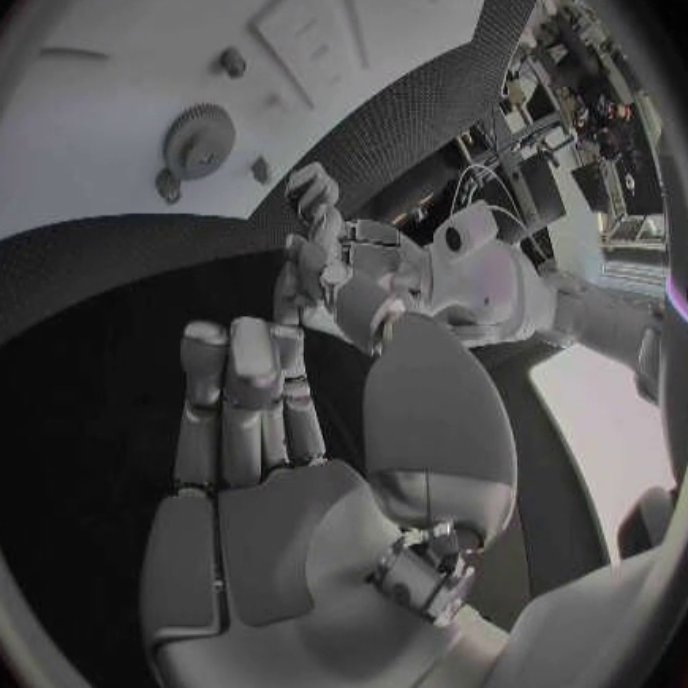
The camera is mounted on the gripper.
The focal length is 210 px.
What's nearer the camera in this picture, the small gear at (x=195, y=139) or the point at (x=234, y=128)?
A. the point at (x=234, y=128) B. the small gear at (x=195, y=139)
B
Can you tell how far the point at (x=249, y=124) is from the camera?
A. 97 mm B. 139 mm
B
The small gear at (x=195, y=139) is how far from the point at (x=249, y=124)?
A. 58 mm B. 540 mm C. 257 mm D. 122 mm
A
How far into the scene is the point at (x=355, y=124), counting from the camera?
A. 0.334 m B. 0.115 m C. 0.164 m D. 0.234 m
D
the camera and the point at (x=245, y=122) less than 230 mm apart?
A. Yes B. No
A
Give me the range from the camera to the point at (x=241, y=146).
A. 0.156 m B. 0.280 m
A
